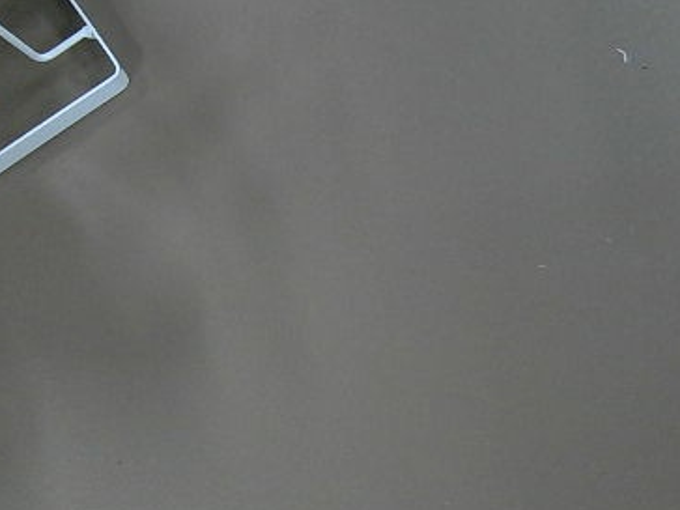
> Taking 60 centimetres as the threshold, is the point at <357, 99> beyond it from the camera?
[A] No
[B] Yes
[A]
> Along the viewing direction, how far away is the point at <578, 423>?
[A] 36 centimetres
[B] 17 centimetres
[A]
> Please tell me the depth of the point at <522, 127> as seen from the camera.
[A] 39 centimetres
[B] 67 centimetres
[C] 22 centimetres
[A]
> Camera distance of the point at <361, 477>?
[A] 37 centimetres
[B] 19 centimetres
[A]
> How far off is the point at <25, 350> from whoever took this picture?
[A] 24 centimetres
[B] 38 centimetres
[B]
